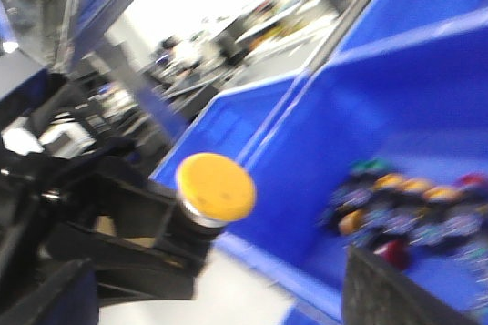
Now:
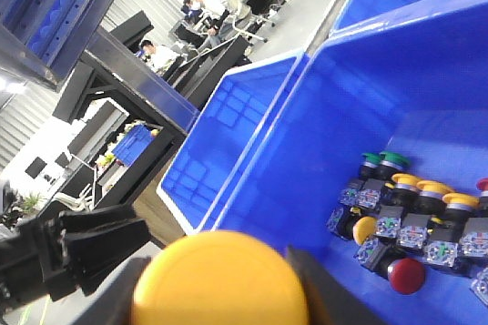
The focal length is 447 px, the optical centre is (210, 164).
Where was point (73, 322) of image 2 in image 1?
on the gripper
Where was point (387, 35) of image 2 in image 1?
[390, 53]
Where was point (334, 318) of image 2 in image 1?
on the gripper
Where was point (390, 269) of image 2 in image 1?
[383, 249]
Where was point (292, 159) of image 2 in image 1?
[292, 160]
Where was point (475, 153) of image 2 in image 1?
[452, 162]
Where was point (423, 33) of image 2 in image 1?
[422, 52]
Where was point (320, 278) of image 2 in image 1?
on the gripper
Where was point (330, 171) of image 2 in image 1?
[322, 176]
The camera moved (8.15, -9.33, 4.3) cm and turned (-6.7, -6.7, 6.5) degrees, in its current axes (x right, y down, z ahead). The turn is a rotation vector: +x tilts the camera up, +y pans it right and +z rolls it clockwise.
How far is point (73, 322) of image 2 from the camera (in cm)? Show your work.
Same point in image 1: it moves with the camera, so can't triangulate
Estimated depth ≈ 8.2 cm
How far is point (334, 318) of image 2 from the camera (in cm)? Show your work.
Same point in image 1: it moves with the camera, so can't triangulate
Estimated depth ≈ 8.1 cm
